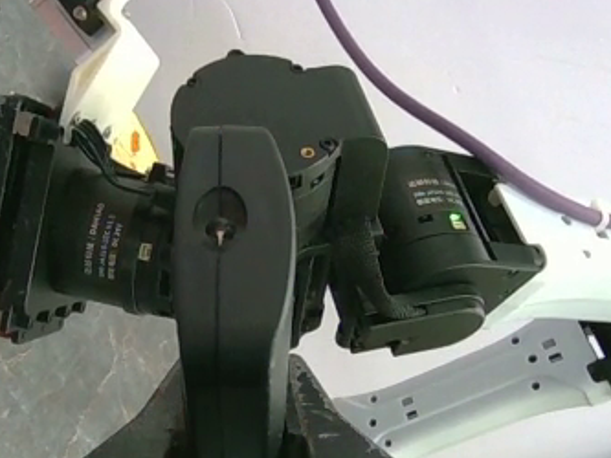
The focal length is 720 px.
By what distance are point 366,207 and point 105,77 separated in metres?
0.129

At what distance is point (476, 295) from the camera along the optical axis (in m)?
0.294

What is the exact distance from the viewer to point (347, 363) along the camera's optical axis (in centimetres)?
87.8

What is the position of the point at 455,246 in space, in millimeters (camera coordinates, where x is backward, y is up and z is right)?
(-288, -7, 59)

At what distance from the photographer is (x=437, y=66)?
826 mm

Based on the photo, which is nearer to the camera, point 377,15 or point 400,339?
point 400,339

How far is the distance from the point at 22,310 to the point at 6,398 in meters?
0.155

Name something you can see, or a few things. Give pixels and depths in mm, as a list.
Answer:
- remote (233, 255): 77 mm

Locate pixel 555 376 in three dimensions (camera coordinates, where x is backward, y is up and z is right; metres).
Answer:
(-0.474, -0.097, 0.162)

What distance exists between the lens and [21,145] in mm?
275

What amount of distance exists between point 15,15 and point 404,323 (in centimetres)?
52.0

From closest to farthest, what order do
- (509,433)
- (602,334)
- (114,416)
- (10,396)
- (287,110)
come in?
1. (287,110)
2. (10,396)
3. (602,334)
4. (114,416)
5. (509,433)

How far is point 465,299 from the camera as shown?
289 millimetres

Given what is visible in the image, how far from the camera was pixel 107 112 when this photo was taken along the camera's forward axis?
323 mm

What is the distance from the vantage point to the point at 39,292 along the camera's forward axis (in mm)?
284

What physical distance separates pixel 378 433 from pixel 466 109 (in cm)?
44.7

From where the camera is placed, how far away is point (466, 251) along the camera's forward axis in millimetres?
287

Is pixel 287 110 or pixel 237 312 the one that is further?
pixel 287 110
